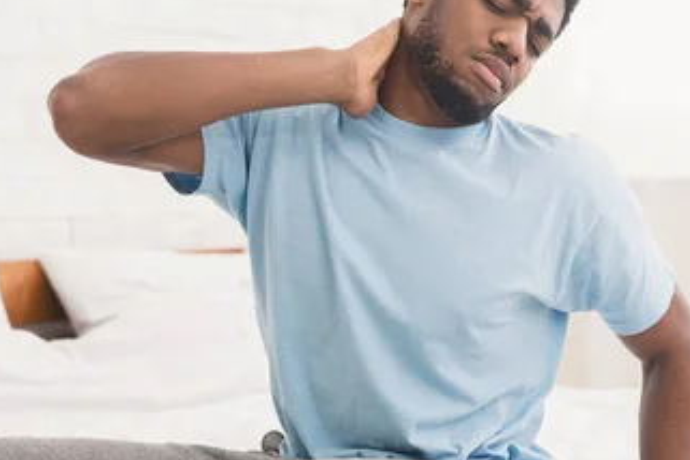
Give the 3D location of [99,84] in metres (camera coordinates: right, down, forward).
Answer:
(-0.25, -0.15, 1.52)

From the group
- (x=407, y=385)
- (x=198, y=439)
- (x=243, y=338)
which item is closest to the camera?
(x=407, y=385)

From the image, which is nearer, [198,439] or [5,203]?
[198,439]

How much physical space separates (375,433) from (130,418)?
39.7 inches

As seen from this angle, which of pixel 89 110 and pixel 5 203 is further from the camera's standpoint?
pixel 5 203

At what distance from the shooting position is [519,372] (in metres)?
1.56

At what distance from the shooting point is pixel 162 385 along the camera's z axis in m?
2.64

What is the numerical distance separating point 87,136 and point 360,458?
0.45m

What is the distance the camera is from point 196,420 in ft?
7.85

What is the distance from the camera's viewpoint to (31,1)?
303 centimetres

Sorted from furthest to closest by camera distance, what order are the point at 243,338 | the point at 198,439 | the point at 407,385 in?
the point at 243,338
the point at 198,439
the point at 407,385

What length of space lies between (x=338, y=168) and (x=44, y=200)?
164 cm

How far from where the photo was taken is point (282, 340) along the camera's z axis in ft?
5.01

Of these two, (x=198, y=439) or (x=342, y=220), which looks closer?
(x=342, y=220)

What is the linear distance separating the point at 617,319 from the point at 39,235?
5.71ft

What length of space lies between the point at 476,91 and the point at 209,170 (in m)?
0.29

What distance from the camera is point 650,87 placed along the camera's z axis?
355cm

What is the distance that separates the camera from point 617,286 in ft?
5.14

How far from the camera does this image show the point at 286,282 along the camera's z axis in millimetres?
1533

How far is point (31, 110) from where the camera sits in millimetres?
3039

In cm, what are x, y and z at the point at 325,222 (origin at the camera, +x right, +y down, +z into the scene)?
(-2, -1, 153)

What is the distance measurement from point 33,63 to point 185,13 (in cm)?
41

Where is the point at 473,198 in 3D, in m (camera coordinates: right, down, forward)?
(0.13, -0.03, 1.53)
